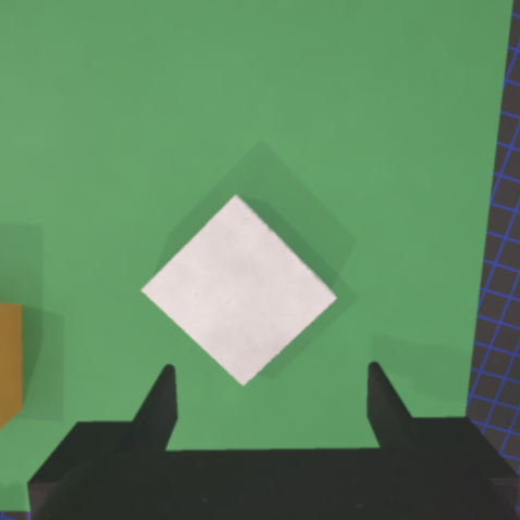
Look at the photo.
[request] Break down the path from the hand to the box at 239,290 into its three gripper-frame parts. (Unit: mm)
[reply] 19 left, 14 up and 98 forward
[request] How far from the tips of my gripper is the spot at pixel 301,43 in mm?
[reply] 202
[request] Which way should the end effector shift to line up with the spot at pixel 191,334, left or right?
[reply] left
